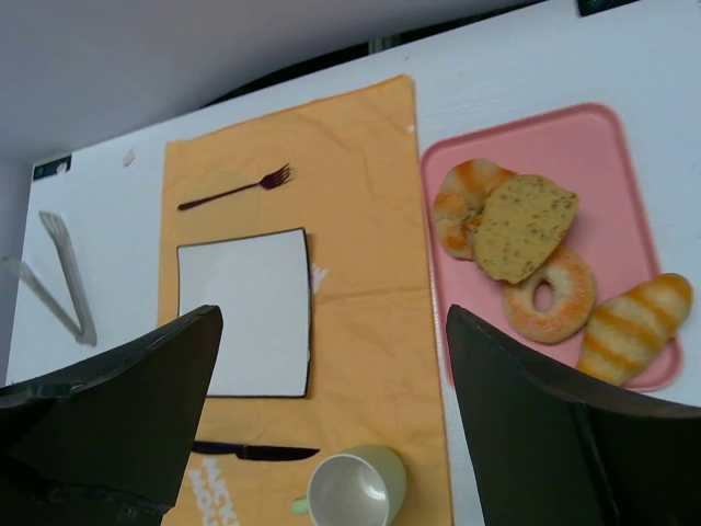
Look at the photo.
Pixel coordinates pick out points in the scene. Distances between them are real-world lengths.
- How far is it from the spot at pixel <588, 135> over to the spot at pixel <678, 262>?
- About 16.3 centimeters.
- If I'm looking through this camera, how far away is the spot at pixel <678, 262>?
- About 41.9 centimeters.
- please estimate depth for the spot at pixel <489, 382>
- That's 10.9 centimeters.
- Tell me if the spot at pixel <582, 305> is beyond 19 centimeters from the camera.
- Yes.
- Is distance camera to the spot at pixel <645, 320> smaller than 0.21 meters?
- No.
